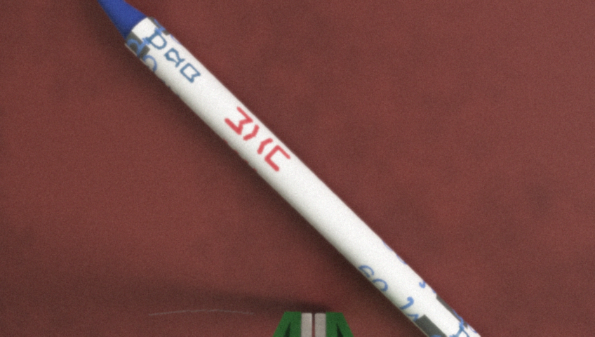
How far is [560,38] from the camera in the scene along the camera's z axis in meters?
0.083

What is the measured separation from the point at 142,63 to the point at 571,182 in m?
0.082

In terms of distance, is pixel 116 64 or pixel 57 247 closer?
pixel 116 64

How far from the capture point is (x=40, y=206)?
12.5 centimetres

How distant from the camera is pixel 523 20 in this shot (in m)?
0.084

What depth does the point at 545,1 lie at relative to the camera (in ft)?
0.269

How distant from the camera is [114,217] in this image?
121 mm

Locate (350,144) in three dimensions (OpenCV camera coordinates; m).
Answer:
(0.010, -0.004, 0.099)

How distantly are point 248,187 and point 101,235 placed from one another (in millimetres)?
40

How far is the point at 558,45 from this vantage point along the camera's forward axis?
3.30 inches

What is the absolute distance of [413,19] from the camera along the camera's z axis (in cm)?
8.8

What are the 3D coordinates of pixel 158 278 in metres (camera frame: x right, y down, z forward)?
(-0.032, 0.026, 0.124)

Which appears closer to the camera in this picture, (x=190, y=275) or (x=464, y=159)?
(x=464, y=159)

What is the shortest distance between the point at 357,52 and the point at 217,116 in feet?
0.090

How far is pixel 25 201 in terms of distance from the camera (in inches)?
4.97

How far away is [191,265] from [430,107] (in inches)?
2.50

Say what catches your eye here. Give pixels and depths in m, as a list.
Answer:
- pen (284, 171): 0.097 m

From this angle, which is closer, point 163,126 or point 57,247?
point 163,126
